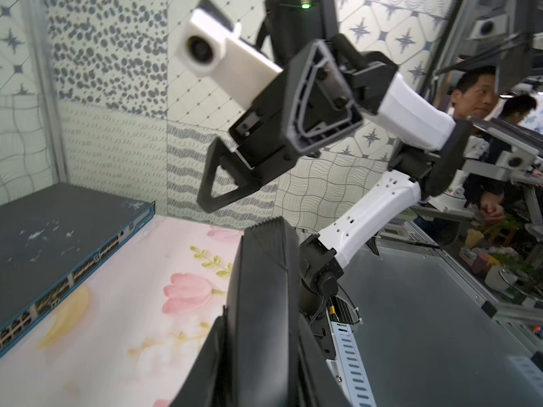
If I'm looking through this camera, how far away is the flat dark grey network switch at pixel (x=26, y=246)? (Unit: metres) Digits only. 0.427
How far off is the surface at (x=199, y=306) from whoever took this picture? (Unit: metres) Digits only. 0.453
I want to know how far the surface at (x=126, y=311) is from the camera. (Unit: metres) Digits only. 0.410
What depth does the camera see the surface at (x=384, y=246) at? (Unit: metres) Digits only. 0.807
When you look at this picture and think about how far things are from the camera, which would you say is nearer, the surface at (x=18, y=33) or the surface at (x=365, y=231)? surface at (x=365, y=231)
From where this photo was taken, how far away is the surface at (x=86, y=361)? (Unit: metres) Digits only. 0.329
